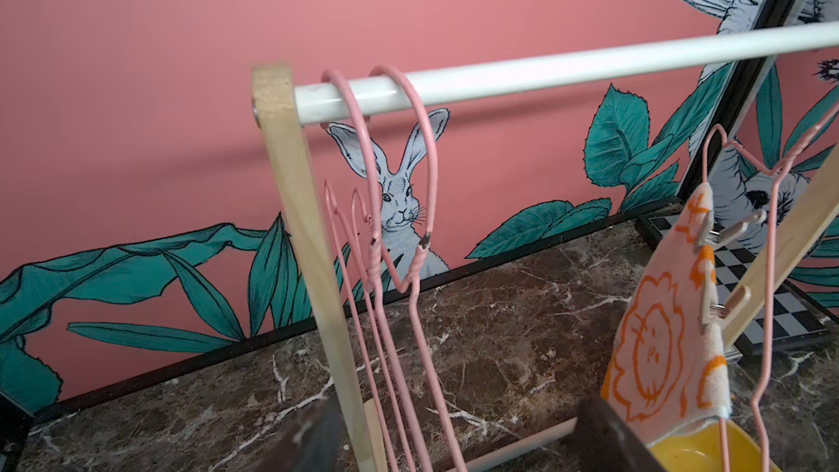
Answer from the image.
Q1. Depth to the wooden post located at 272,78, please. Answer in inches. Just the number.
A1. 4.9

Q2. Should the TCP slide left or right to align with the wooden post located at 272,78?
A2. left

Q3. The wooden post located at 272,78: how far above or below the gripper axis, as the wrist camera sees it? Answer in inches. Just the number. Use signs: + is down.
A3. -2.5

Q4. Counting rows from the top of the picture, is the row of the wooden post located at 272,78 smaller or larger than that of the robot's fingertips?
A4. smaller

